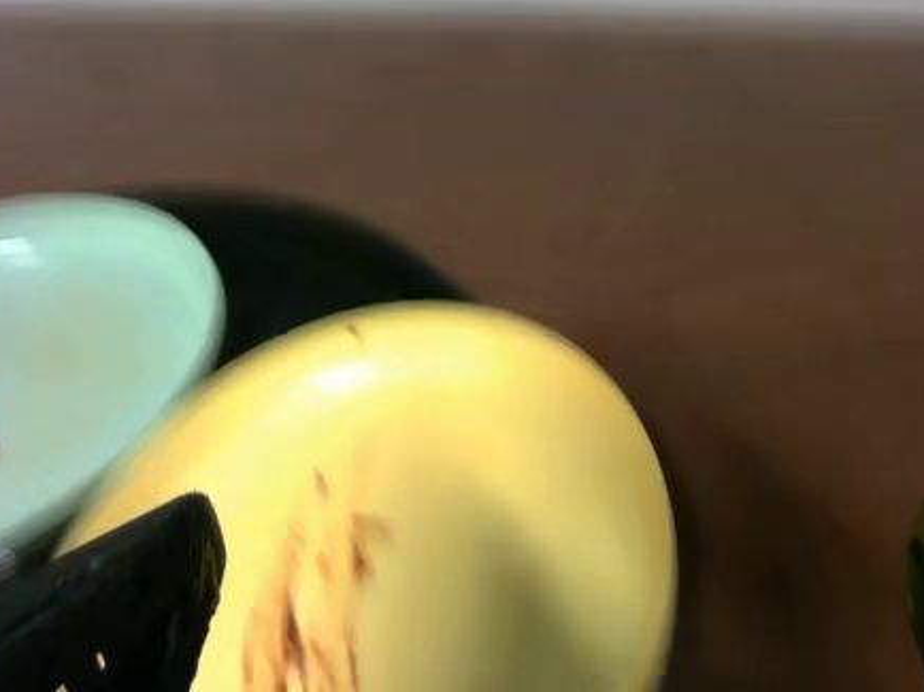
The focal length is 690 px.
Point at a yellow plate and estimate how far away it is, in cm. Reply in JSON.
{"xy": [454, 501], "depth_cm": 22.3}
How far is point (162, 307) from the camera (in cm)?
29.8
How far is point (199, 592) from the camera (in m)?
0.09
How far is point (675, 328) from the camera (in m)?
0.31
